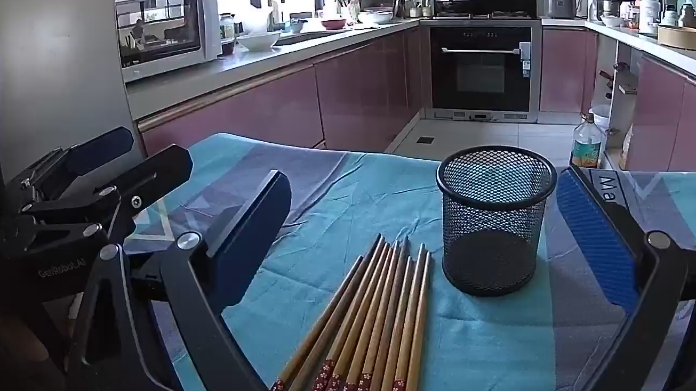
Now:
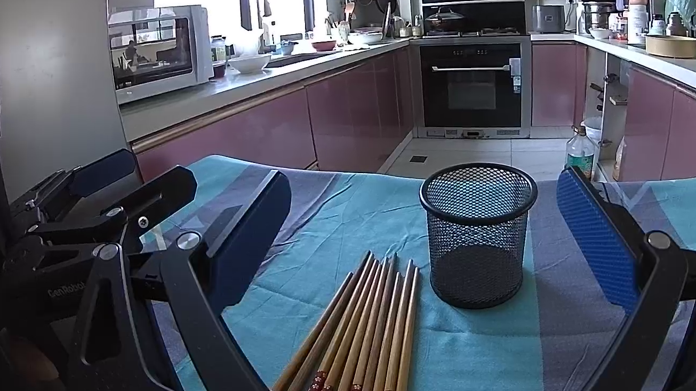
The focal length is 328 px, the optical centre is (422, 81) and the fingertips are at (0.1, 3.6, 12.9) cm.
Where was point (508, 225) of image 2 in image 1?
[524, 210]
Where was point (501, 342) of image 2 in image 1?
[514, 331]
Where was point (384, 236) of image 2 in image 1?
[395, 219]
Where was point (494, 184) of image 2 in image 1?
[511, 168]
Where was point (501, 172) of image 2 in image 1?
[518, 156]
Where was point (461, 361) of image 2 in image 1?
[473, 350]
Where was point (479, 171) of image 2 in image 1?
[496, 154]
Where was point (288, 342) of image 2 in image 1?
[295, 328]
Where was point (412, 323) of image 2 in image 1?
[424, 309]
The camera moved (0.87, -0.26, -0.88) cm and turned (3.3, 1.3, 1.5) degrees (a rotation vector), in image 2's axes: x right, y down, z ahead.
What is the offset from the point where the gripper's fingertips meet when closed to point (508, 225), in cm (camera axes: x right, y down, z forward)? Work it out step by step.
Match in image 1: (524, 210)
Lens distortion: too large to triangulate
Depth by eye ≈ 19.8 cm
Right of the camera ≈ 5.7 cm
Down from the camera ≈ 9.5 cm
Offset = (right, down, depth) - fingertips = (5.7, 9.5, 19.8) - (0.1, 3.6, 12.9) = (5.6, 5.9, 6.9) cm
Between the fingers? no
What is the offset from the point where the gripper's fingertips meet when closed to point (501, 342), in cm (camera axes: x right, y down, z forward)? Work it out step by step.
Match in image 1: (514, 331)
Lens distortion: too large to triangulate
Depth by eye ≈ 17.2 cm
Right of the camera ≈ 5.6 cm
Down from the camera ≈ 18.4 cm
Offset = (right, down, depth) - fingertips = (5.6, 18.4, 17.2) - (0.1, 3.6, 12.9) = (5.5, 14.8, 4.3) cm
Between the fingers? no
